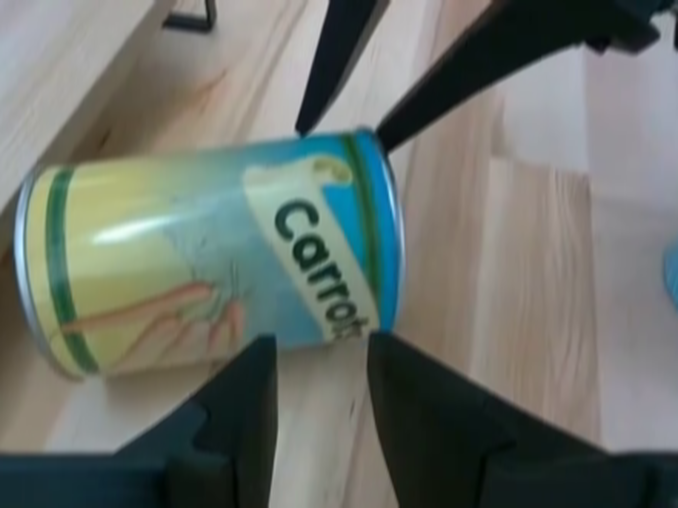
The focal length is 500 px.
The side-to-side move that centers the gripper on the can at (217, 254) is 2.5 centimeters to the left.
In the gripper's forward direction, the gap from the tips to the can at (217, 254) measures 2.5 centimeters.
